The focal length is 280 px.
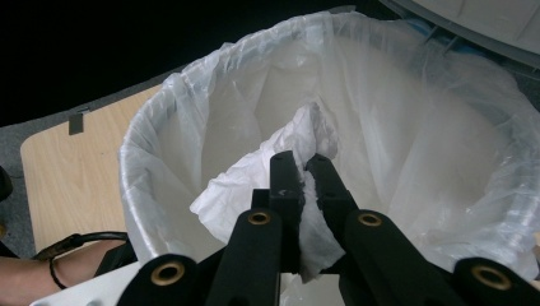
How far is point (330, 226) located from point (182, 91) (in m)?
0.13

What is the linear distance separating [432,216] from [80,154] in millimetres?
477

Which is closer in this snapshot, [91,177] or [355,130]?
[355,130]

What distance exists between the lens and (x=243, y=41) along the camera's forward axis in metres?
0.19

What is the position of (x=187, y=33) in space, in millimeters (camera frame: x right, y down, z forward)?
(-285, -414, 960)

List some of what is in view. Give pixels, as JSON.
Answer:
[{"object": "clear plastic liner", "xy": [192, 115]}, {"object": "crumpled white tissue", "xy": [247, 188]}]

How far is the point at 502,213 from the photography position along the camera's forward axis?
0.12 meters

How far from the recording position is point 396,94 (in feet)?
0.67

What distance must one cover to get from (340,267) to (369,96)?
7.02 inches

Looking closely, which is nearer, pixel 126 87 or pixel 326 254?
pixel 326 254

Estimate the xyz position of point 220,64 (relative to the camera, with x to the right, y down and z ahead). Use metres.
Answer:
(-0.032, -0.058, 0.181)

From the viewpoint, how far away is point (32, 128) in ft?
3.97

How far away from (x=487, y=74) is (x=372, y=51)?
0.238ft

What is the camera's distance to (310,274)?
75 mm

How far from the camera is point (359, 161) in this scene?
0.871 ft

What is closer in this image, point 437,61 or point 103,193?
point 437,61

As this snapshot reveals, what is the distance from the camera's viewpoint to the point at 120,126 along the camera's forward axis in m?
0.46

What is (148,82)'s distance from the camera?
110.9 centimetres
